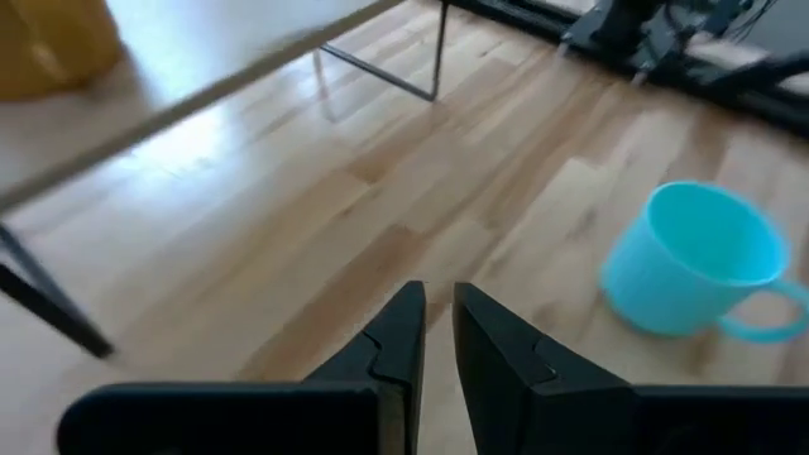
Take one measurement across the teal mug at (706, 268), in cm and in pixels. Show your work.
Real span ~ 10.3 cm
Edges: (702, 329), (712, 186)
Span in the image = sqrt((712 - 702)**2 + (329 - 186)**2) = 143 px
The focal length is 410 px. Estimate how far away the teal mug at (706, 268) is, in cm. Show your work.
Depth = focal length * real span / span in the image = 410 * 10.3 / 143 = 29.5 cm
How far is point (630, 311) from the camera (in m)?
0.31
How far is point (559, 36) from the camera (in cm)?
58.9
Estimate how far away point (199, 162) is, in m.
0.42
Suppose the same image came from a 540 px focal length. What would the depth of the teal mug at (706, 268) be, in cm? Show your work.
Depth = focal length * real span / span in the image = 540 * 10.3 / 143 = 38.9 cm
